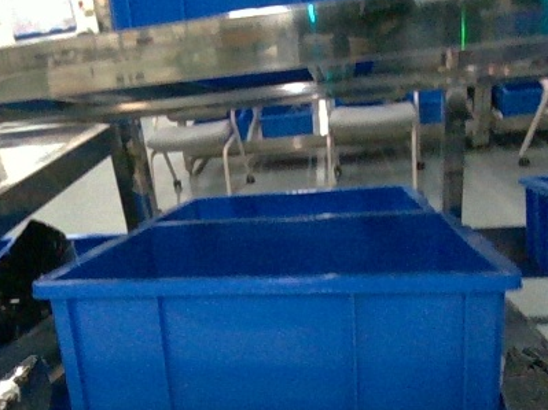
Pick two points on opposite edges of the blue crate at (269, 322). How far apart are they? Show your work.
Physical size ~ 43.7 cm
Edges: (55, 319), (501, 327)
Apparent size = sqrt((501 - 55)**2 + (327 - 319)**2) = 446 px
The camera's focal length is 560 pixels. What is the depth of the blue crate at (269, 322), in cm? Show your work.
Distance = focal length * physical size / apparent size = 560 * 43.7 / 446 = 54.9 cm
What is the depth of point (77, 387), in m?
0.598
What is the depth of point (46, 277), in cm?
60.0
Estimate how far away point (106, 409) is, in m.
0.602
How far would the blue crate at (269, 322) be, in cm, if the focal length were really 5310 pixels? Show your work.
Distance = focal length * physical size / apparent size = 5310 * 43.7 / 446 = 520.3 cm
